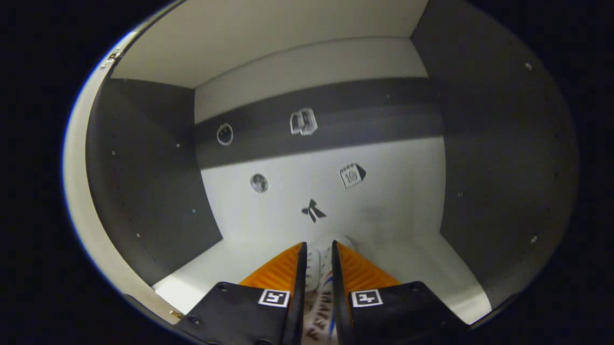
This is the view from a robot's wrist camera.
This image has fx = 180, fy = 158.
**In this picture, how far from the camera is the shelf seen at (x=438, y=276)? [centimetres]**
14.6 centimetres.

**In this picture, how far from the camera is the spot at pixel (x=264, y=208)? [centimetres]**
31.6 centimetres.

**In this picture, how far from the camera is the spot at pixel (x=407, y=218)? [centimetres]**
25.5 centimetres.

